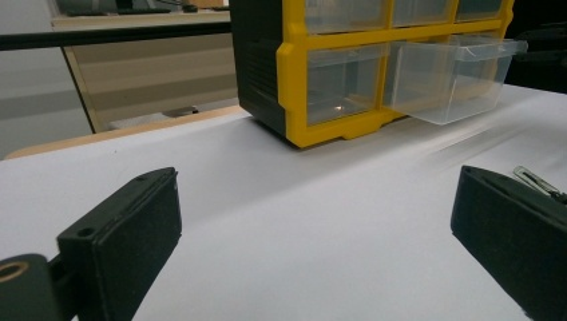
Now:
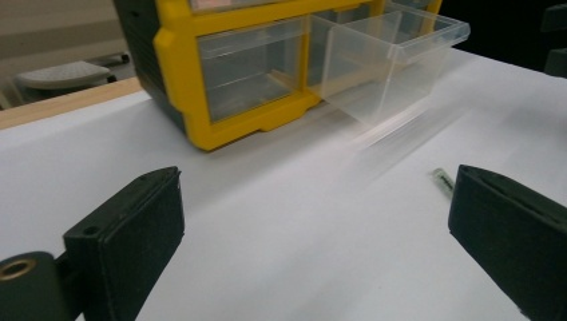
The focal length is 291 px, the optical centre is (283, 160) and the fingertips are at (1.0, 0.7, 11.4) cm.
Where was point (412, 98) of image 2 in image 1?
[479, 110]
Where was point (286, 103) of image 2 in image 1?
[365, 116]
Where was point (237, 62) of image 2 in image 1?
[323, 85]
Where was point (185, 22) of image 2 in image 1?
[302, 38]
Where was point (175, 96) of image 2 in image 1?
[284, 97]
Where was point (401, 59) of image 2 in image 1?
[469, 58]
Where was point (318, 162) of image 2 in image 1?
[397, 161]
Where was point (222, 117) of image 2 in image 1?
[313, 122]
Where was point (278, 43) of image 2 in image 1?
[359, 67]
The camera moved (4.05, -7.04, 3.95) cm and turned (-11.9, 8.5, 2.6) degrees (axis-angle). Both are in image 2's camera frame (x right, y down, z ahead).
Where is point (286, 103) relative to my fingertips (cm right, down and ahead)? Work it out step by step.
Match in image 1: (365, 116)
Lens distortion: small
With the camera's turn undone = (365, 116) rotated by (11.9, -8.5, -2.6) degrees = (320, 51)
Parallax in y = 51 − 103 = -52 px
Pixels from centre = 51 − 160 = -109 px
Depth = (focal length × move down − pixels from centre × move ahead) ÷ parallax = (291 × (-7.04) − (-109) × 3.95) ÷ (-52) = (-2048.64 − (-430.55)) ÷ (-52) = -1618.09 ÷ (-52) = 31.1 cm
Right of the camera = (x − centre x) × depth ÷ focal length = (286 − 283) × 31.1 ÷ 291 = 0.3 cm
Down from the camera = (y − centre y) × depth ÷ focal length = (103 − 160) × 31.1 ÷ 291 = -6.1 cm
Offset = (right, down, depth) − fingertips = (0.3, -6.1, 31.1) − (1.0, 0.7, 11.4) = (-0.7, -6.8, 19.7) cm
Between the fingers? no
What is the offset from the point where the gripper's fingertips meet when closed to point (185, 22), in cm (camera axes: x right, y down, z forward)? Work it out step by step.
Match in image 1: (302, 38)
Lens distortion: small
With the camera's turn undone = (302, 38) rotated by (11.9, -8.5, -2.6) degrees = (251, -41)
Parallax in x = 251 − 185 = 66 px
Pixels from centre = 251 − 283 = -32 px
Depth = (focal length × move right − pixels from centre × move ahead) ÷ parallax = (291 × 4.05 − (-32) × 3.95) ÷ 66 = (1178.55 − (-126.4)) ÷ 66 = 1304.95 ÷ 66 = 19.8 cm
Right of the camera ≈ -6.8 cm
Down from the camera ≈ -9.5 cm
Offset = (right, down, depth) − fingertips = (-6.8, -9.5, 19.8) − (1.0, 0.7, 11.4) = (-7.8, -10.2, 8.4) cm
Between the fingers? no
